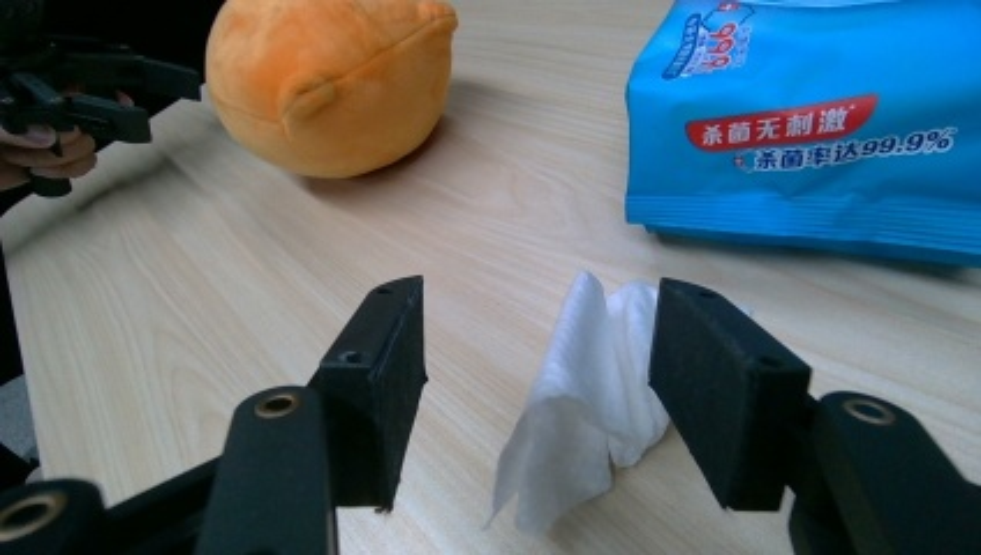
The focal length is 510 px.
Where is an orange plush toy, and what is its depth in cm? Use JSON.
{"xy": [329, 68], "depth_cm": 23.6}
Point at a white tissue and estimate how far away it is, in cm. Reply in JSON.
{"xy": [593, 417], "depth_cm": 13.8}
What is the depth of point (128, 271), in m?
0.33
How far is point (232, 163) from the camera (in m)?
0.39
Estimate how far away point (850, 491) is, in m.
0.05
